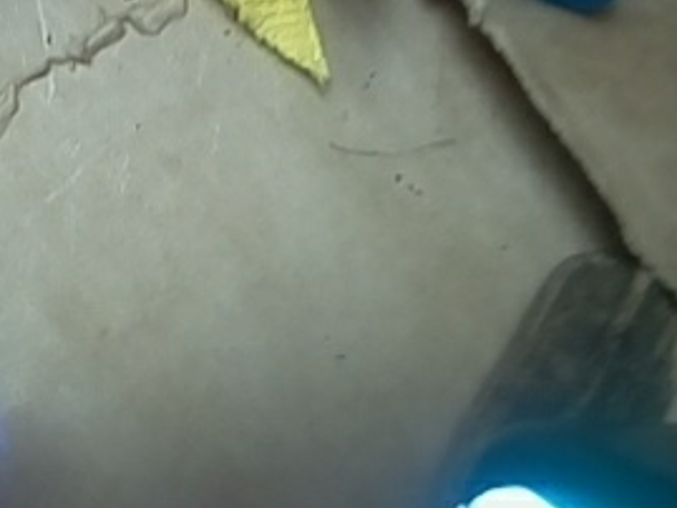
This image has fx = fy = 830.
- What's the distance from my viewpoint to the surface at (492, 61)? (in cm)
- 13.6 cm
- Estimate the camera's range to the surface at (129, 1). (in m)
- 0.120 m
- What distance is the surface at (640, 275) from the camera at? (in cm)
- 12.8 cm
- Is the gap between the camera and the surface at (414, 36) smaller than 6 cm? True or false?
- false
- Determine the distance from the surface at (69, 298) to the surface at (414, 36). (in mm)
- 66 mm
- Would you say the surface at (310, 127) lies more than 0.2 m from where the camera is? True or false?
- false
